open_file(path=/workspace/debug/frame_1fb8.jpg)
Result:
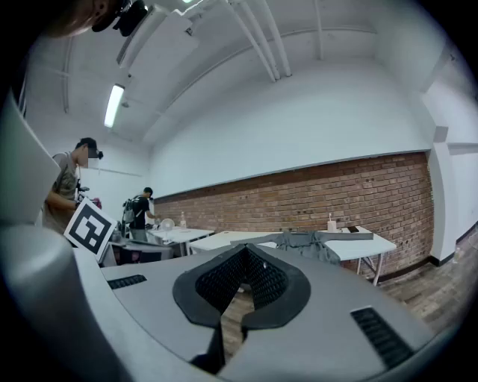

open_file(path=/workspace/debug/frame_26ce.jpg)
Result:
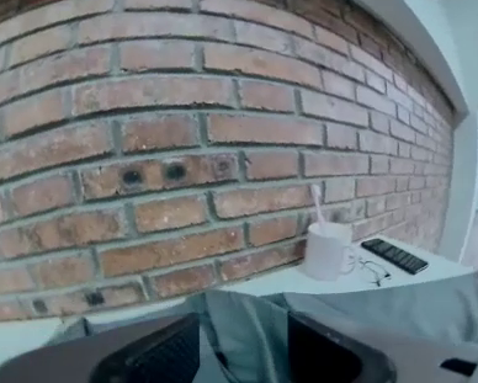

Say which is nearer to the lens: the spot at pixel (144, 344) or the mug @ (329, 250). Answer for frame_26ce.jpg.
spot at pixel (144, 344)
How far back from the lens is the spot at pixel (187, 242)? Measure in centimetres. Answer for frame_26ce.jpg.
27.5
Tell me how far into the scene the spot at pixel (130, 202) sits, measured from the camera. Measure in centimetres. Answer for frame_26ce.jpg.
23.8
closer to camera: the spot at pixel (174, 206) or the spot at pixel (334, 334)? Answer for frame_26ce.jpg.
spot at pixel (334, 334)
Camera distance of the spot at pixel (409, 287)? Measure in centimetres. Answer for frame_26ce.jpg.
23.4
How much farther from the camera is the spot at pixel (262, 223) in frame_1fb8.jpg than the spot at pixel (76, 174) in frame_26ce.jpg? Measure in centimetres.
107.9
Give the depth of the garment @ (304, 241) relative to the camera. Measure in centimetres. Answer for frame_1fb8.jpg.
79.1
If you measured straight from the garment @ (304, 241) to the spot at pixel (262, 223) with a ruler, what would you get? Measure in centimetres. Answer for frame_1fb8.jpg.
56.0
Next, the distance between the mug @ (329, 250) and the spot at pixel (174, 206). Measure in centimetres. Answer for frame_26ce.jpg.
26.8
